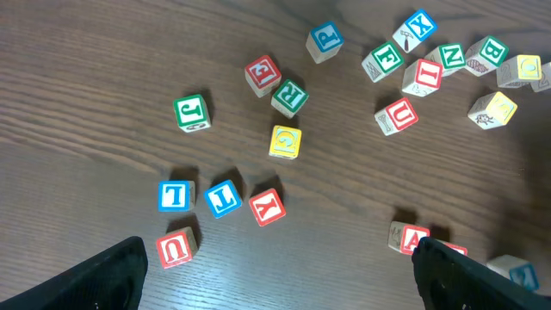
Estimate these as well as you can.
**Question:** Which object has the smaller footprint in reality, the red-lettered block at <267, 206> or the cube at <492, 111>?
(A) the red-lettered block
(B) the cube
**Answer:** A

**Question:** Choose right or left: which side of the red-lettered block at <267, 206> is the cube at <492, 111> on in the image?
(A) left
(B) right
**Answer:** B

**Question:** To head to the red-lettered block at <267, 206>, should the cube at <492, 111> move down or up in the image?
(A) up
(B) down
**Answer:** B

